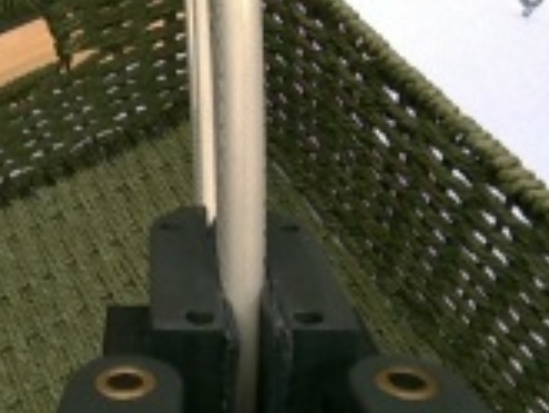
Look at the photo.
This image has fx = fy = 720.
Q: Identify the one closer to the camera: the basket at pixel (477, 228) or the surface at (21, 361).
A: the basket at pixel (477, 228)
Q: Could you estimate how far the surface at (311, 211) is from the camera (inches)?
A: 14.1 inches
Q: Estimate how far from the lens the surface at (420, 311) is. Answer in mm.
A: 316 millimetres
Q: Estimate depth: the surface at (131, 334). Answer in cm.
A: 8.8 centimetres
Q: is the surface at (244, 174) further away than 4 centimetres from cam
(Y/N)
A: Y
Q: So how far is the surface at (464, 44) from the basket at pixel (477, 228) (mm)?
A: 216 millimetres
